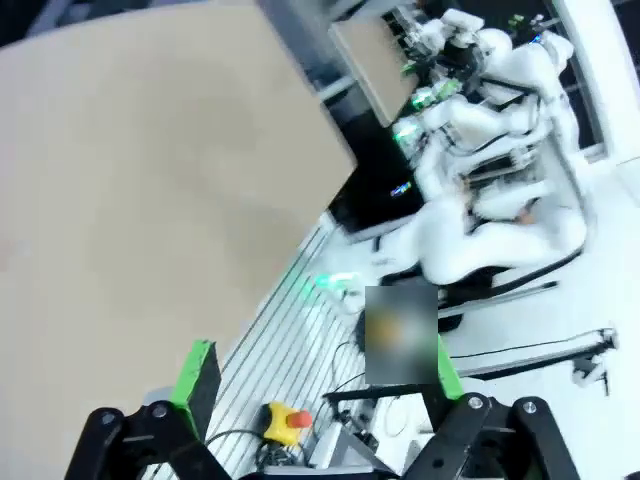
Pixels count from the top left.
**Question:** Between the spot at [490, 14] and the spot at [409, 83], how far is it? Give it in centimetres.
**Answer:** Roughly 222.7 centimetres in a straight line.

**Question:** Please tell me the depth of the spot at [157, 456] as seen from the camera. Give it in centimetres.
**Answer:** Roughly 9.2 centimetres.

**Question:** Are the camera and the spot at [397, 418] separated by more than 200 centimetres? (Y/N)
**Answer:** N

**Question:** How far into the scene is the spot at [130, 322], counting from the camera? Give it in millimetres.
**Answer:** 430 millimetres.

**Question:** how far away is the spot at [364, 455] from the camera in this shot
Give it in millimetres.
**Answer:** Around 866 millimetres.

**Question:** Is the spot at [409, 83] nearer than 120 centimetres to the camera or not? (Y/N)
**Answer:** N

